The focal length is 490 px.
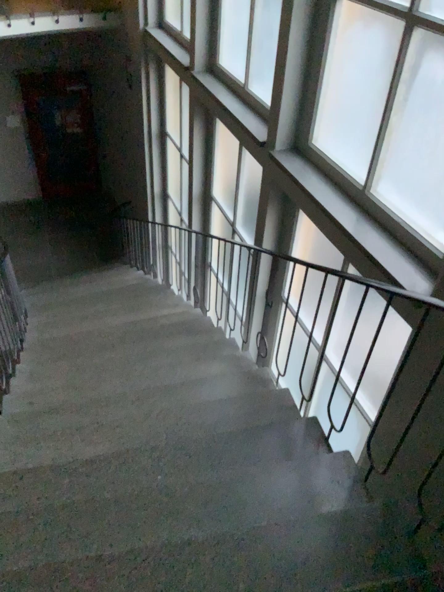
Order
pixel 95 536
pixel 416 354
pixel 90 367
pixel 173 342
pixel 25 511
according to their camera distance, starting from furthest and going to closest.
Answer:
pixel 173 342 → pixel 90 367 → pixel 416 354 → pixel 25 511 → pixel 95 536

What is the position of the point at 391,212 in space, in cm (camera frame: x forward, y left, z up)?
(243, -83, 38)

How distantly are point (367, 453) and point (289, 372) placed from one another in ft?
2.69

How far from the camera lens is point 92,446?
2357mm

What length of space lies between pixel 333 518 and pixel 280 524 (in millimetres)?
187

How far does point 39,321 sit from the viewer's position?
184 inches

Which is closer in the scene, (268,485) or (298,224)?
(268,485)

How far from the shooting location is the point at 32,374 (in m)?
3.42

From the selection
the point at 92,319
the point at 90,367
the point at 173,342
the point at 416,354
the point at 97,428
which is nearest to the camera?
the point at 416,354

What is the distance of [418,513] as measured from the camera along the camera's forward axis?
2004 mm

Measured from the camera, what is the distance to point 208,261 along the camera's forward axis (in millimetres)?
4715

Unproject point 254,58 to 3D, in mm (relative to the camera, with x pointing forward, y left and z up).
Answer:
(3518, -237, 1648)

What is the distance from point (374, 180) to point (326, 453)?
1350mm

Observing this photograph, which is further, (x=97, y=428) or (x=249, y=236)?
(x=249, y=236)

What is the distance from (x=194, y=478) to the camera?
2025 millimetres

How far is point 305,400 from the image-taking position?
8.76 ft

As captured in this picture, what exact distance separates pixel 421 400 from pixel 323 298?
0.93 metres

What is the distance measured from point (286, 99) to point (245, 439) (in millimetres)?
2020

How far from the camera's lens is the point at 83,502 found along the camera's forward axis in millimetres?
1926

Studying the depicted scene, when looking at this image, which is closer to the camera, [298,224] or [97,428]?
[97,428]

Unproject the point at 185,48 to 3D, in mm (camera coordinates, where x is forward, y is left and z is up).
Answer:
(4492, 327, 2188)

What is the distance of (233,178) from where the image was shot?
419 centimetres

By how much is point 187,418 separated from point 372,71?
6.35 feet
